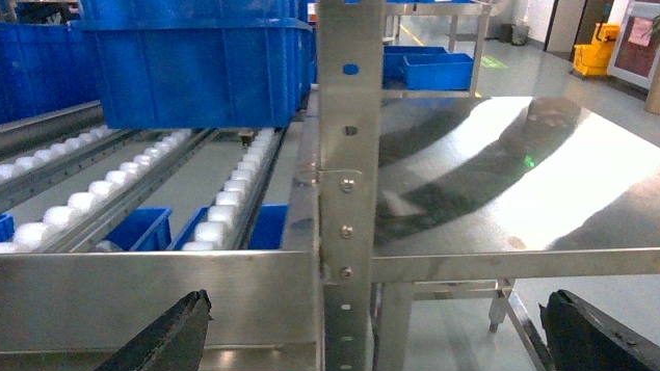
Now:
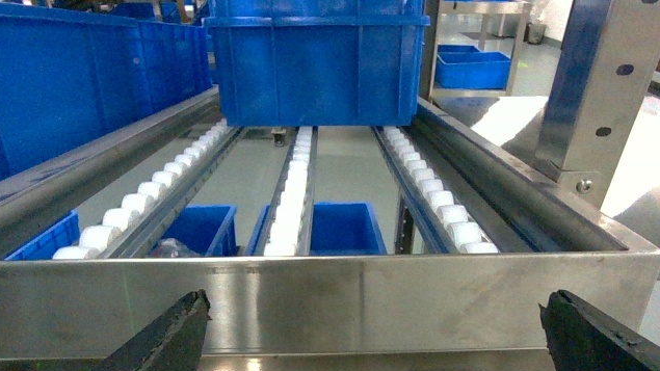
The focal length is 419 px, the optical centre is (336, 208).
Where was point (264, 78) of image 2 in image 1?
[136, 81]
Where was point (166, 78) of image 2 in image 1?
[59, 81]
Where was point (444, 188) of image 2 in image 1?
[251, 188]
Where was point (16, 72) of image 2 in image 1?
out of view
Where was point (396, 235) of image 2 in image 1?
hidden
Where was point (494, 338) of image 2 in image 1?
hidden
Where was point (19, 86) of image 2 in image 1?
out of view
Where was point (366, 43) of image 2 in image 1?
[232, 45]
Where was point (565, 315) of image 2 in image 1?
on the gripper
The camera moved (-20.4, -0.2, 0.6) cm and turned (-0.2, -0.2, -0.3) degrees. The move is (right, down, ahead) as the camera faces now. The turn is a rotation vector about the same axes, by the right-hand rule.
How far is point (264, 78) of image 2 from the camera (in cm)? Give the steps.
In image 1: (136, 81)
Lens distortion: small
Without the rotation = (136, 81) rotated by (0.2, 0.2, 0.3) degrees = (138, 79)
Parallax in x = 138 - 264 = -126 px
Pixels from centre = 138 - 336 = -198 px
Depth = (focal length * move right - pixels from centre * move ahead) / parallax = (419 * (-20.4) - (-198) * 0.6) / (-126) = (-8547.6 - (-118.8)) / (-126) = -8428.8 / (-126) = 66.9 cm
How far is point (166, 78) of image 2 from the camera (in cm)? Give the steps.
In image 1: (59, 81)
Lens distortion: small
Without the rotation = (59, 81) rotated by (0.2, 0.2, 0.3) degrees = (61, 78)
Parallax in x = 61 - 166 = -105 px
Pixels from centre = 61 - 336 = -275 px
Depth = (focal length * move right - pixels from centre * move ahead) / parallax = (419 * (-20.4) - (-275) * 0.6) / (-105) = (-8547.6 - (-165)) / (-105) = -8382.6 / (-105) = 79.8 cm
